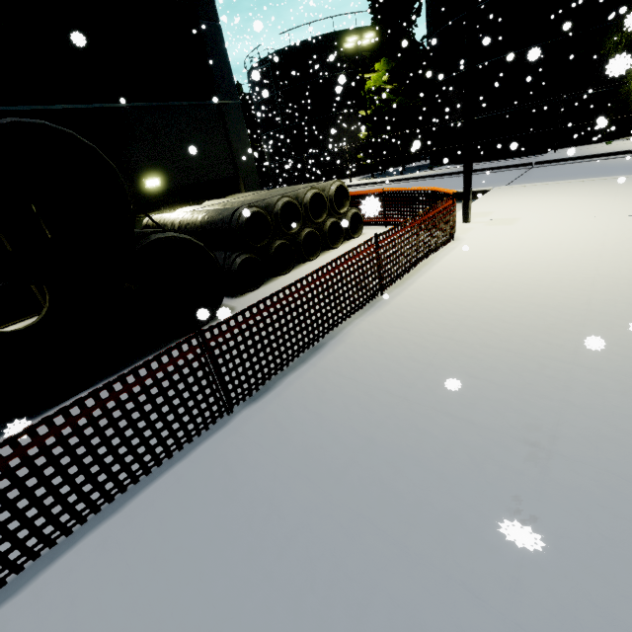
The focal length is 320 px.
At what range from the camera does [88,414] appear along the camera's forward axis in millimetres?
2525

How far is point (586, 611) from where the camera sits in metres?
1.67

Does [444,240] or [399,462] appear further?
[444,240]

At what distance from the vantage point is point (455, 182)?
18.0 m

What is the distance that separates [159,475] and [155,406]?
69 centimetres

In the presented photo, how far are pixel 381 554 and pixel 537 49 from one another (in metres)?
5.46

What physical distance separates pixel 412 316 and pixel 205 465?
11.0 ft

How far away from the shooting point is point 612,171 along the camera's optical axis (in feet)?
41.7

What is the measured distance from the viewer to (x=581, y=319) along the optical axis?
3.92m

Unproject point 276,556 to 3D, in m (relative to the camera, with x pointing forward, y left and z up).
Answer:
(2.18, 0.28, -1.66)

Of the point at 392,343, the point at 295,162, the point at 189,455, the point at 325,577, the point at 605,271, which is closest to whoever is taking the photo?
the point at 325,577

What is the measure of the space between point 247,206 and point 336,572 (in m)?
6.80

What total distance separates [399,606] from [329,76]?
122ft

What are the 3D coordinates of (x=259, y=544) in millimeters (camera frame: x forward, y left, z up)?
(2264, 407, -1638)

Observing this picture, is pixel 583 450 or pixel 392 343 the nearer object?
pixel 583 450

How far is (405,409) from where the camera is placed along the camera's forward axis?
315 centimetres

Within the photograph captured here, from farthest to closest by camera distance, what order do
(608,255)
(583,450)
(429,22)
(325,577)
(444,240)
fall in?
(429,22), (444,240), (608,255), (583,450), (325,577)

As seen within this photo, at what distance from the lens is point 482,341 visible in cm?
389

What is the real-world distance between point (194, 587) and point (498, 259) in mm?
6602

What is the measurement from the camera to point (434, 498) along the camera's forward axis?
91.9 inches

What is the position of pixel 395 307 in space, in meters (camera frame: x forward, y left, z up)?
(5.11, -1.29, 0.14)

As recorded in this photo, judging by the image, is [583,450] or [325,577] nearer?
[325,577]

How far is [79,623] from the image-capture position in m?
2.04
